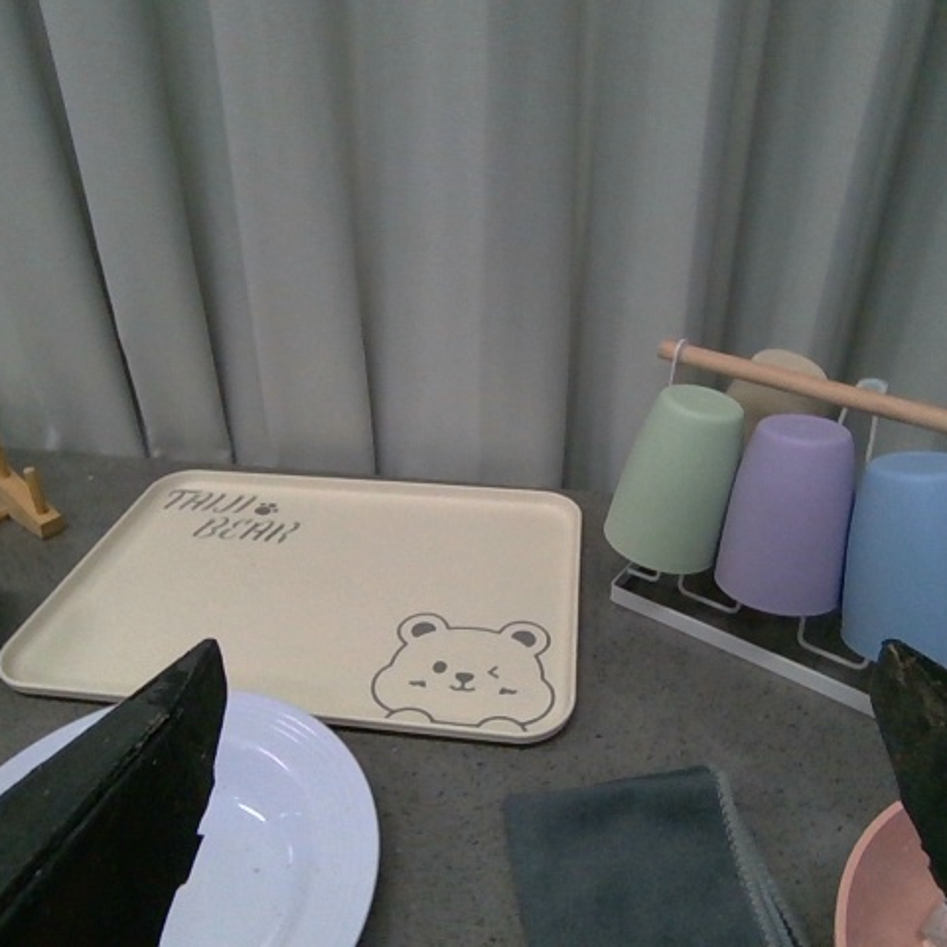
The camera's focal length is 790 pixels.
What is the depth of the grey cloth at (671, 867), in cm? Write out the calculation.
Physical size ≈ 12.2 cm
Endpoints: (517, 889), (759, 855)
Size in pixels = √((759 - 517)² + (889 - 855)²) = 244 px
Depth = focal length × physical size / size in pixels = 790 × 12.2 / 244 = 39.5 cm
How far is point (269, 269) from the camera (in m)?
0.641
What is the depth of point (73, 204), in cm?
65.9
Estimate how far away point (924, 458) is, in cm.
42.9
